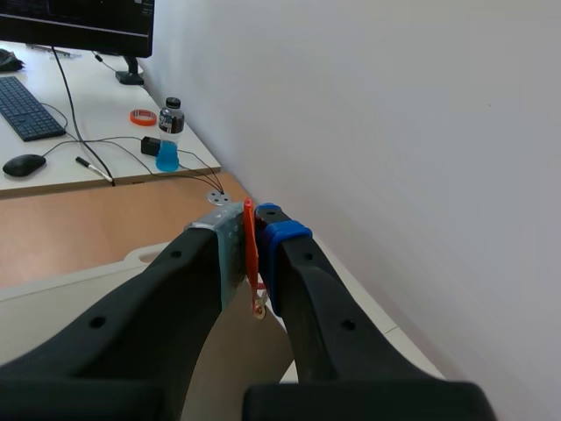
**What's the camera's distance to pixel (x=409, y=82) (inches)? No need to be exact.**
Somewhere near 24 in.

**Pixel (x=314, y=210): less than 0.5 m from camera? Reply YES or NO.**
NO

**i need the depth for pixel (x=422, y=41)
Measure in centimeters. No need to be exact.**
Looks like 58 cm.

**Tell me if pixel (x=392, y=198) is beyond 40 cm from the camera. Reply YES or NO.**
YES

